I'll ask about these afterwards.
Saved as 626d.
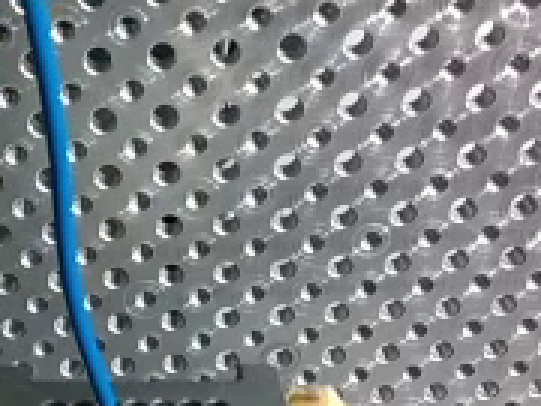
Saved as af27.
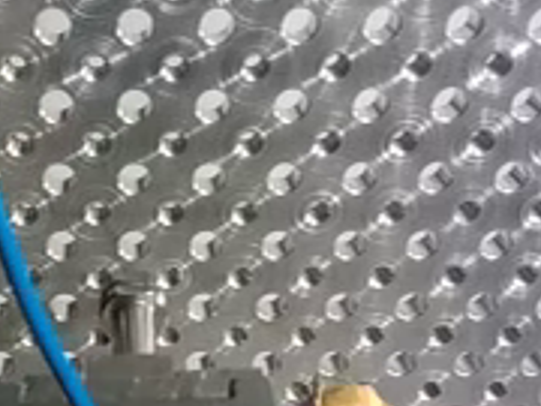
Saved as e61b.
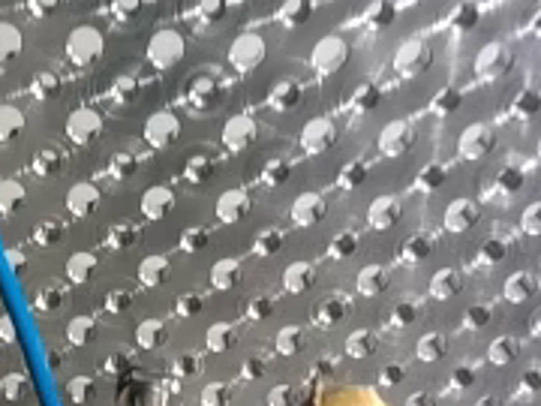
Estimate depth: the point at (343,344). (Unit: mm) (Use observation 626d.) 343 mm.
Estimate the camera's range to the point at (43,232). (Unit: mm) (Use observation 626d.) 307 mm.
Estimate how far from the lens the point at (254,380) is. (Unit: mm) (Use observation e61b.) 262 mm.
